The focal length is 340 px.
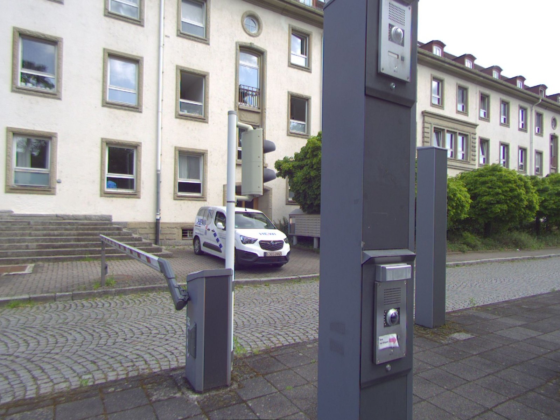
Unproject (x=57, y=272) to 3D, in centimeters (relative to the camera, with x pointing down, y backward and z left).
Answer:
(147, -819, 549)

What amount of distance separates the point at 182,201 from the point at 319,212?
1456cm

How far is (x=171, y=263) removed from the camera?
10118 millimetres

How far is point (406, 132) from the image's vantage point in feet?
4.51

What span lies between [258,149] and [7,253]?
31.9 feet

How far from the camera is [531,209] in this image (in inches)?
890

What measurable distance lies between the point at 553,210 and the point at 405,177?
1056 inches

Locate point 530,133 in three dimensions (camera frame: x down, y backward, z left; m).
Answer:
(-6.61, -32.55, -22.56)

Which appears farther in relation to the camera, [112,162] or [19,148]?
[112,162]

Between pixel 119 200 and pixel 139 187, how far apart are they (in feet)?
3.11

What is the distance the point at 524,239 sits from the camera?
66.0ft

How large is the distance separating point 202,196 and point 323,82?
14.8 metres

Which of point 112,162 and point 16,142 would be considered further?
point 112,162

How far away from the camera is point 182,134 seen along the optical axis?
1515 cm

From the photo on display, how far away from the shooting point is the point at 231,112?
9.64 feet

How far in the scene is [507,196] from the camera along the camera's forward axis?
18585 millimetres

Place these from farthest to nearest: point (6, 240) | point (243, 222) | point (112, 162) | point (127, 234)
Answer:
point (112, 162) > point (127, 234) > point (6, 240) > point (243, 222)

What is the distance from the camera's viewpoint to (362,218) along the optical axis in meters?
17.8

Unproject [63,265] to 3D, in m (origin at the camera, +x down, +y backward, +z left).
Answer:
(1.42, -8.93, 5.83)

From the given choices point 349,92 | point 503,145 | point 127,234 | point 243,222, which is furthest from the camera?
point 503,145

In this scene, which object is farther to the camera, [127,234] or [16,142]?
[16,142]

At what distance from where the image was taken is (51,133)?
1242 centimetres

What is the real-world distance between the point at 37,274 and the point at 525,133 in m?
37.5
